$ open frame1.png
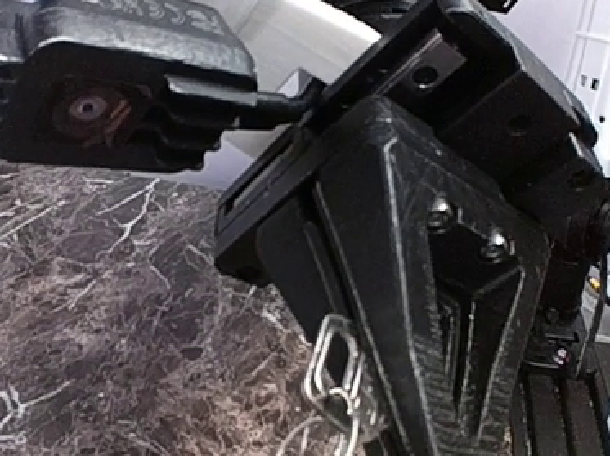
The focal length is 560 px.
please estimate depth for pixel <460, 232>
About 0.124 m
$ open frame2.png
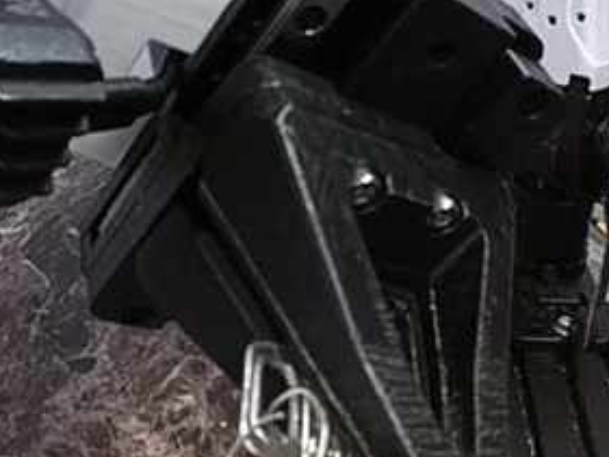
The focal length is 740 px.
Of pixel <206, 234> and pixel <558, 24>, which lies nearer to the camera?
Pixel <206, 234>
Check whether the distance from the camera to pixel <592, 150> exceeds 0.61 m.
No
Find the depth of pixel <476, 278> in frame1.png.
About 0.137 m
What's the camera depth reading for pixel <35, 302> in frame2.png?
About 0.468 m
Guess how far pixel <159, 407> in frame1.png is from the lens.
About 0.359 m
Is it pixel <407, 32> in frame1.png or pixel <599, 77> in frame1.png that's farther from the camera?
Pixel <599, 77> in frame1.png
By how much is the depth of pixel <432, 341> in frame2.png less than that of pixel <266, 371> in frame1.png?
0.263 m
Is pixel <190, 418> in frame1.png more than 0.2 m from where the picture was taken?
Yes
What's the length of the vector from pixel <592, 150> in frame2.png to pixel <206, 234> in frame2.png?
About 0.361 m
